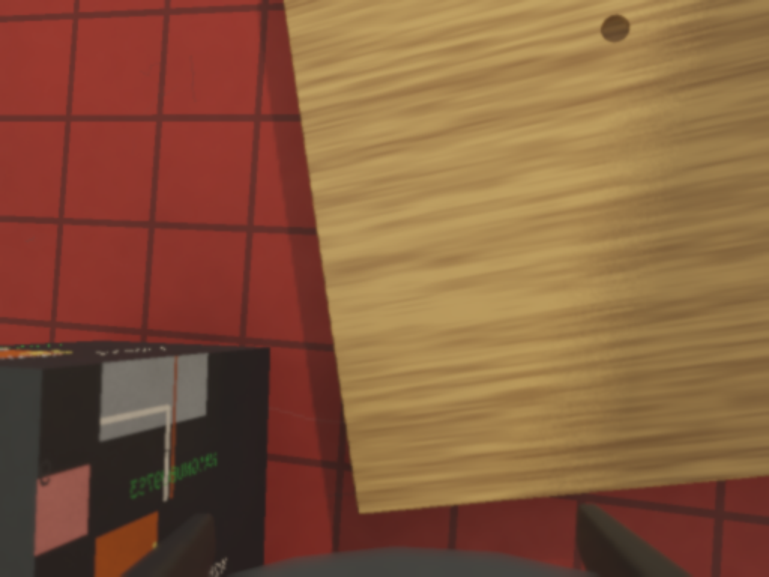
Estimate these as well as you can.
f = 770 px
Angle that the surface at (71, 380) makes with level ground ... 90 deg
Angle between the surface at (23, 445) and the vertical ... 90 deg
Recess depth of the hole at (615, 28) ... 0.2 inches
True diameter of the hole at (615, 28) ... 0.3 inches
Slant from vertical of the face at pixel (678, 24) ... 90 deg
